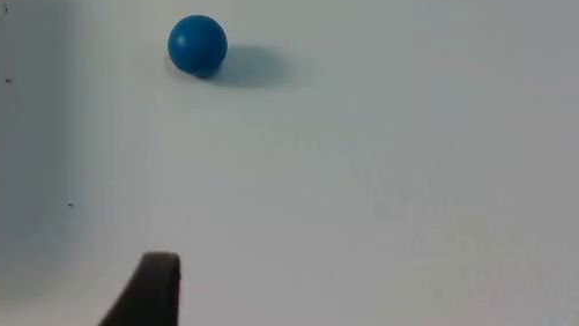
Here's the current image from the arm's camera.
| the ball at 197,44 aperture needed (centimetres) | 4.0 |
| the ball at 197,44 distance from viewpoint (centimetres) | 46.7 |
